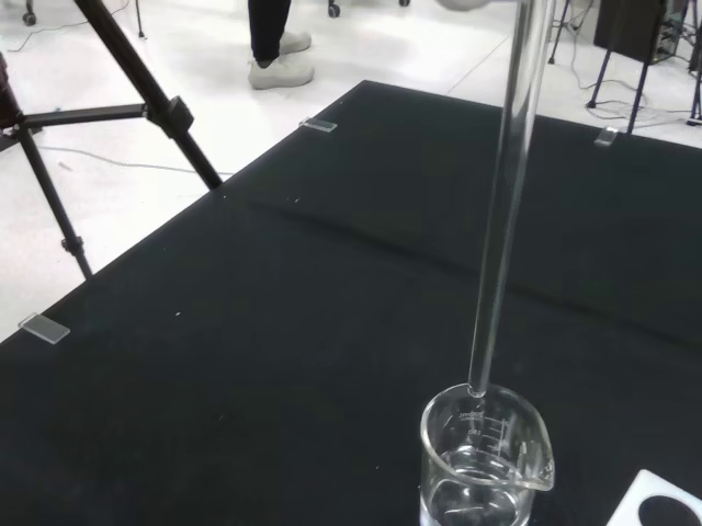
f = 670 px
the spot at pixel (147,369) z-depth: 54 cm.
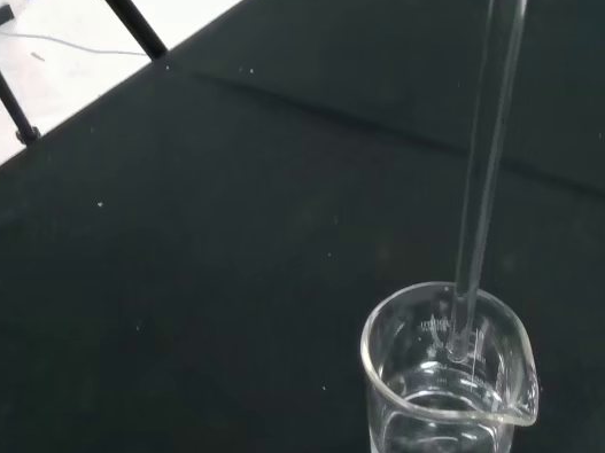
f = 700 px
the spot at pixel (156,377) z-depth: 40 cm.
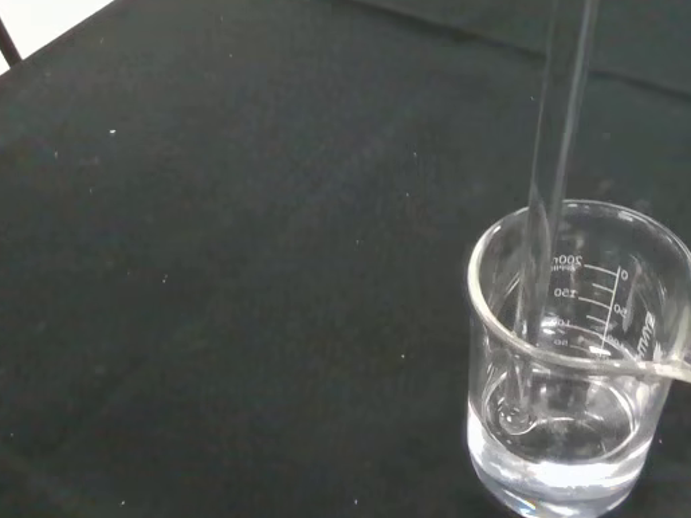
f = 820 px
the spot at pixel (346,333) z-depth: 36 cm.
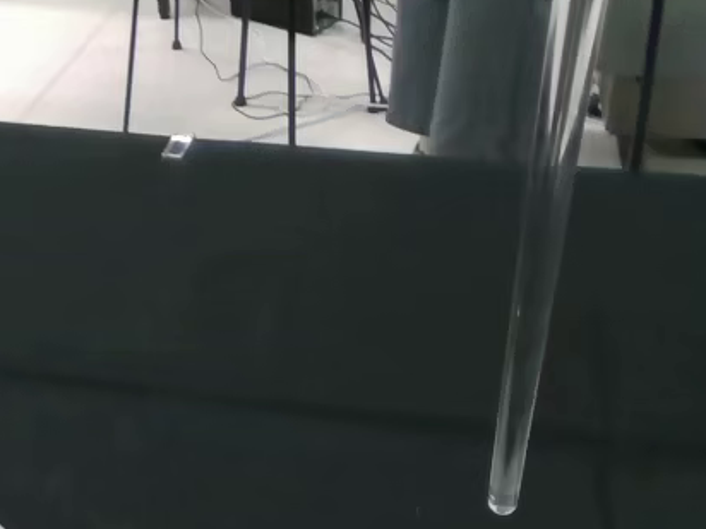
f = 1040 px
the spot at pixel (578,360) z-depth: 69 cm.
